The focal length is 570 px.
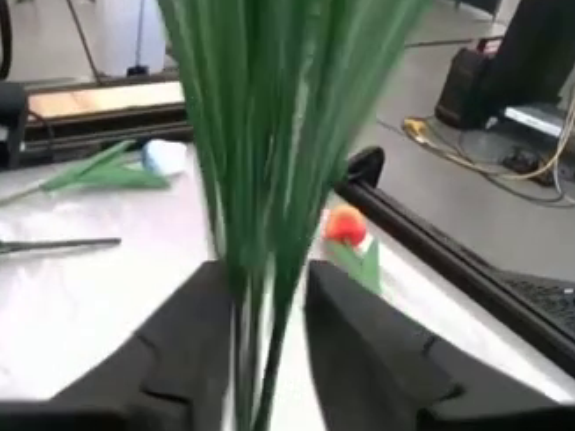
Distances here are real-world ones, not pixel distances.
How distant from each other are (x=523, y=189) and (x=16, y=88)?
2.717 metres

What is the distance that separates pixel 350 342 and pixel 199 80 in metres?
0.045

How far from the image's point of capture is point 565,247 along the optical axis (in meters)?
2.363

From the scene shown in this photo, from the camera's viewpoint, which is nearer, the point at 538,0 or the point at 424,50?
the point at 538,0

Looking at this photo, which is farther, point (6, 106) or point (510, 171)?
point (510, 171)

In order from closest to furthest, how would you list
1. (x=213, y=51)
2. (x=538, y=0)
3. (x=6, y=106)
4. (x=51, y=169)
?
(x=213, y=51)
(x=6, y=106)
(x=51, y=169)
(x=538, y=0)

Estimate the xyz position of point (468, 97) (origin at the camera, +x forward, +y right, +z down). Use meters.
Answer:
(3.124, 0.941, -0.626)

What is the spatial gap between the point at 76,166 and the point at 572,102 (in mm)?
3099

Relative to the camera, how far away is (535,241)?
2363mm

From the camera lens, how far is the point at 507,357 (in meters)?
0.448

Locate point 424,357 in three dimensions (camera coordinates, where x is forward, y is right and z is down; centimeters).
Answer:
(7.1, 1.6, 1.7)

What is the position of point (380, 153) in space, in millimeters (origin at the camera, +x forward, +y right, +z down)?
(638, 99, -68)

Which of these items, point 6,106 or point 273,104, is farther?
point 6,106

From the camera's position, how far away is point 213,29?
8.2 cm

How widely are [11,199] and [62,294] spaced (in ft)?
0.442

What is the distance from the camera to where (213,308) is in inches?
3.26

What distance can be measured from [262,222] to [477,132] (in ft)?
10.918

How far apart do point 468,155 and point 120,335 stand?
279.8 cm

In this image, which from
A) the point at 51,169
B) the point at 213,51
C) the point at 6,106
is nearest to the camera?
the point at 213,51

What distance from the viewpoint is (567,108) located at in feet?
10.510

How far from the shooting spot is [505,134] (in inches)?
127.54

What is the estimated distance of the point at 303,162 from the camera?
0.294 ft

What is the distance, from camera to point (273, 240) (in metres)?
0.094
